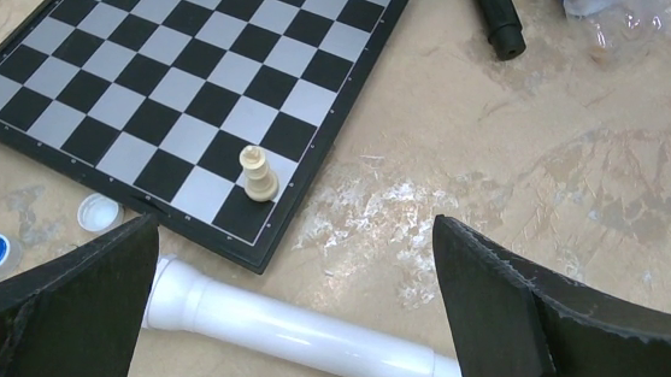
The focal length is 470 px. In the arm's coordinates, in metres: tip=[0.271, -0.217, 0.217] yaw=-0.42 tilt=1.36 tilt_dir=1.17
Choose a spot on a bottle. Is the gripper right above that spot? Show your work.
Bottle: pixel (613, 17)
Going straight down, the gripper lands at: (318, 321)
Error right in the picture ≈ 0.260 m
Error up in the picture ≈ 0.252 m
Picture right, in the arm's axes = (cos(yaw), sin(yaw)) = (cos(-0.42), sin(-0.42)) = (0.913, -0.408)
Picture up, in the arm's axes = (-sin(yaw), cos(yaw)) = (0.408, 0.913)
Move = error right · picture right + error up · picture up = 0.260 · (0.913, -0.408) + 0.252 · (0.408, 0.913) = (0.340, 0.124) m
New position = tip + move = (0.271, -0.217) + (0.340, 0.124) = (0.611, -0.093) m
Distance to move = √(0.340² + 0.124²) = 0.362 m
Lined up (within 0.02 m)? 0.362 ≥ 0.02, so no
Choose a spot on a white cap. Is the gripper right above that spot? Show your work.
White cap: pixel (99, 213)
Going straight down, the gripper lands at: (318, 321)
Error right in the picture ≈ -0.167 m
Error up in the picture ≈ 0.080 m
Picture right, in the arm's axes = (cos(yaw), sin(yaw)) = (cos(-0.42), sin(-0.42)) = (0.913, -0.408)
Picture up, in the arm's axes = (-sin(yaw), cos(yaw)) = (0.408, 0.913)
Move = error right · picture right + error up · picture up = -0.167 · (0.913, -0.408) + 0.080 · (0.408, 0.913) = (-0.120, 0.141) m
New position = tip + move = (0.271, -0.217) + (-0.120, 0.141) = (0.151, -0.076) m
Distance to move = √((-0.120)² + 0.141²) = 0.185 m
Lined up (within 0.02 m)? 0.185 ≥ 0.02, so no
